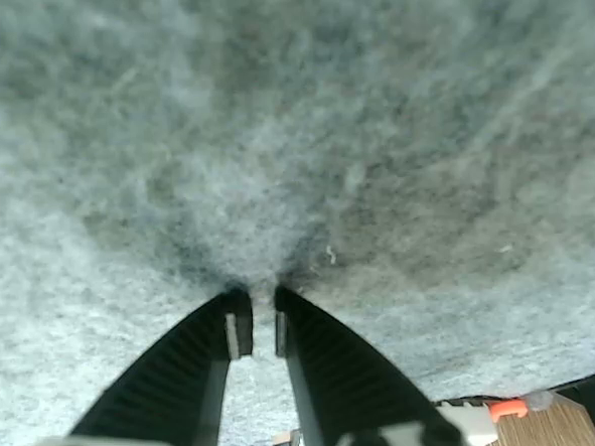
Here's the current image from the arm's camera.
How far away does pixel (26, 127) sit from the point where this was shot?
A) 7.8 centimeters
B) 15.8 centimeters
A)

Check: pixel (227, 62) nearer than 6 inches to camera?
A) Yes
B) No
A)

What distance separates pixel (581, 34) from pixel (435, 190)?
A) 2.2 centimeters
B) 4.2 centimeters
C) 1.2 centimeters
B)

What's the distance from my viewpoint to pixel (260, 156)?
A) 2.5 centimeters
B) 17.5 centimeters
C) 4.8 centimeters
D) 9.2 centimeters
D)

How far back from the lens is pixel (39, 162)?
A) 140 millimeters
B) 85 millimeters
B)

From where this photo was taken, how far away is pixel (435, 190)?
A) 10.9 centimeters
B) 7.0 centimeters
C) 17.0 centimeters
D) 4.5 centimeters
A)

